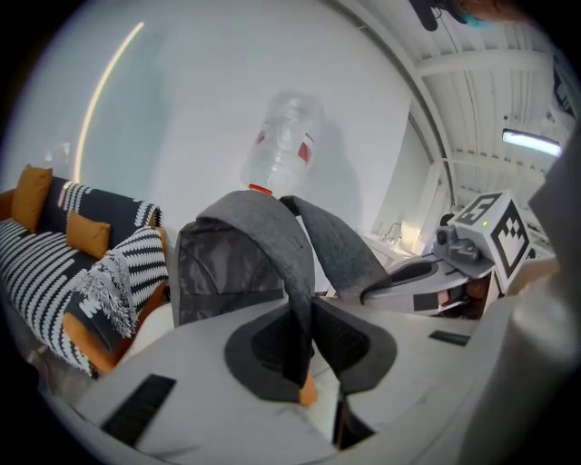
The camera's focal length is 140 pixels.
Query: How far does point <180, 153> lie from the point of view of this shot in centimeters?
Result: 49.9
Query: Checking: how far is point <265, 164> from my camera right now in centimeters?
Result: 47.5
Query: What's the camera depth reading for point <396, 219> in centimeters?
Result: 166.9
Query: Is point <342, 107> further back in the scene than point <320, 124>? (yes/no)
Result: Yes
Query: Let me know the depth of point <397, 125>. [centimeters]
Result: 94.4
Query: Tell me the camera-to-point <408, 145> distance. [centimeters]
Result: 128.6
